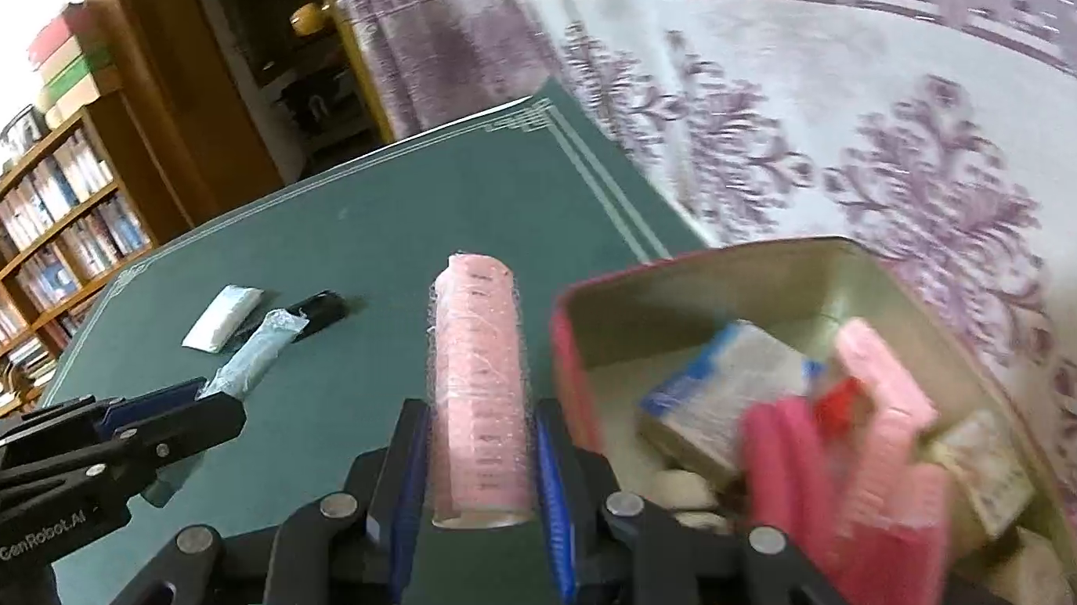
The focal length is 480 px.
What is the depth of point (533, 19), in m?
0.497
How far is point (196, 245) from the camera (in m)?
0.613
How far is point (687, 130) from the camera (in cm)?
27.7
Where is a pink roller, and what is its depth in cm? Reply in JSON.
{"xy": [481, 486], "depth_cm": 9.8}
